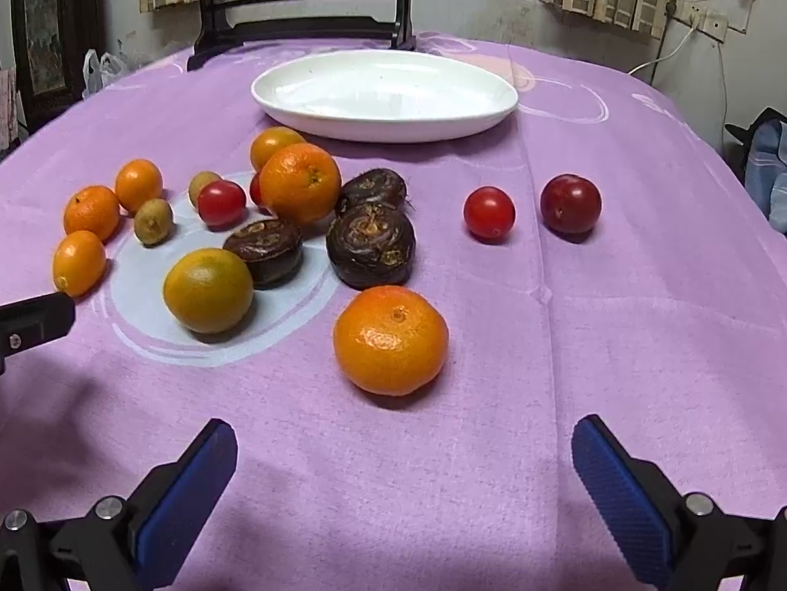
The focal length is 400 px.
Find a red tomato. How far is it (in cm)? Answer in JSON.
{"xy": [488, 212], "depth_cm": 21.7}
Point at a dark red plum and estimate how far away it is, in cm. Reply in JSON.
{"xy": [571, 203], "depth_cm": 22.1}
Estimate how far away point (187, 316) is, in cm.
15.5
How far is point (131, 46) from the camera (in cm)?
107.9
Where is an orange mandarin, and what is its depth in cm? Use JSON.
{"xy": [390, 340], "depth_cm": 13.9}
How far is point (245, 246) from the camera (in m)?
0.182
